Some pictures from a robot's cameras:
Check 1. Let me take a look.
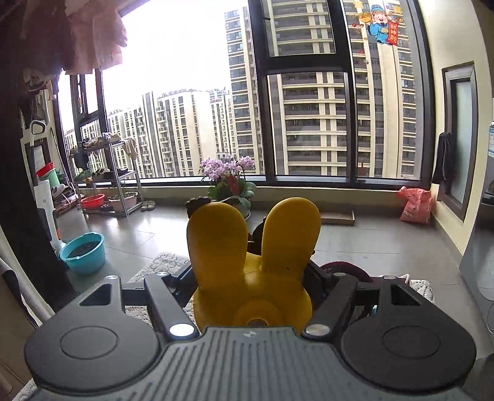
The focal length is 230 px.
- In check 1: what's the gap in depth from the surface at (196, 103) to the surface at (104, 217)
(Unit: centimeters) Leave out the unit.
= 29
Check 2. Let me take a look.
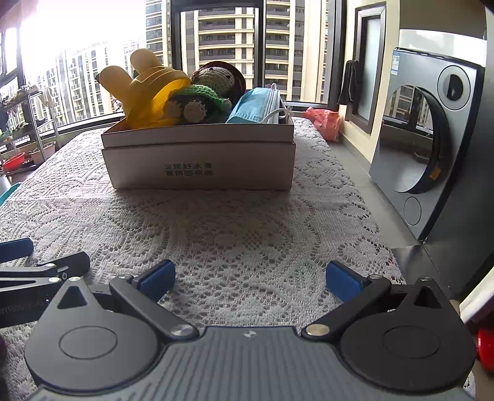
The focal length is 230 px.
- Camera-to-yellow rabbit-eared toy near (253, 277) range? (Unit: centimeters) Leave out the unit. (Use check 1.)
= 11
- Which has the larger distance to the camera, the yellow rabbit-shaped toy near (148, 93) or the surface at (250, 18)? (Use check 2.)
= surface at (250, 18)
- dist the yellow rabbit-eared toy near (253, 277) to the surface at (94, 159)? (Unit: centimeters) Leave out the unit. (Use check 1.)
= 298
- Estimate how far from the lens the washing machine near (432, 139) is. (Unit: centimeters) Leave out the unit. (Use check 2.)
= 64
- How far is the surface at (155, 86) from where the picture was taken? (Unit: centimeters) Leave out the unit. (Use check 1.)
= 196
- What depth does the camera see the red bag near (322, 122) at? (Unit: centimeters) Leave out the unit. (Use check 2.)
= 174
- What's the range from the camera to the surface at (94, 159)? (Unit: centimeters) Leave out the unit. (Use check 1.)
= 231
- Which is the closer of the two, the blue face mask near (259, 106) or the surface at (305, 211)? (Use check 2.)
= surface at (305, 211)
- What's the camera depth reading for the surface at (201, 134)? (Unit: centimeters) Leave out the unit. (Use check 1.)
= 205
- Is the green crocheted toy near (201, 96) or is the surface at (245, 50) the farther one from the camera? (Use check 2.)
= surface at (245, 50)
